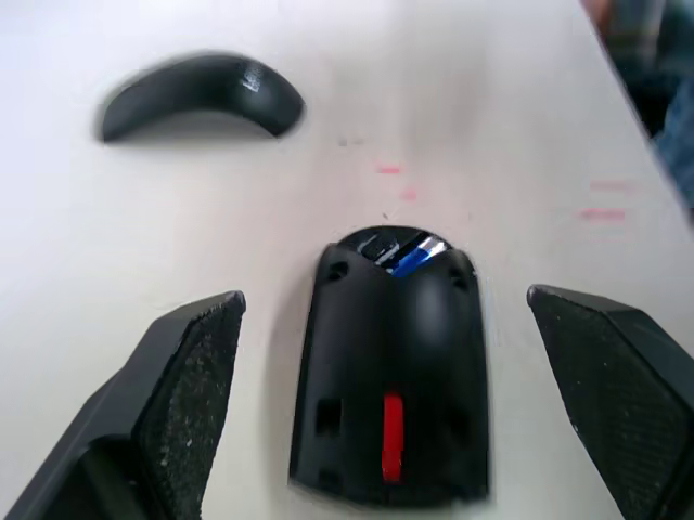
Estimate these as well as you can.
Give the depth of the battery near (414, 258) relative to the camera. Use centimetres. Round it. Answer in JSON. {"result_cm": 15}
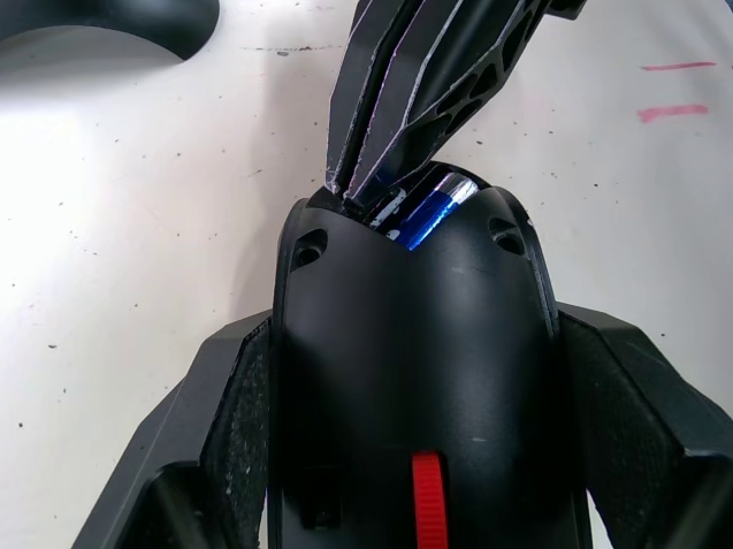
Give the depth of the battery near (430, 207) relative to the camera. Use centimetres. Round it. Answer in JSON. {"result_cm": 9}
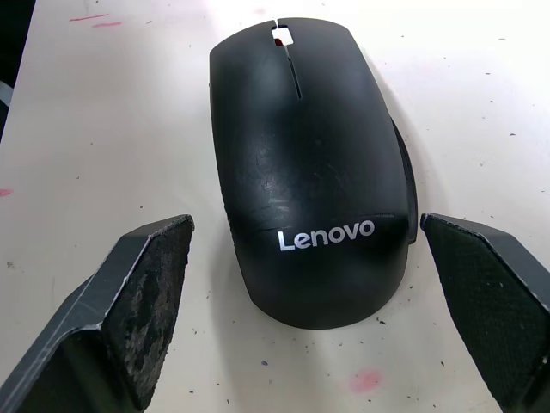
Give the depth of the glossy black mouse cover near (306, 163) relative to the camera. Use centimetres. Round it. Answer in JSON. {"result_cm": 10}
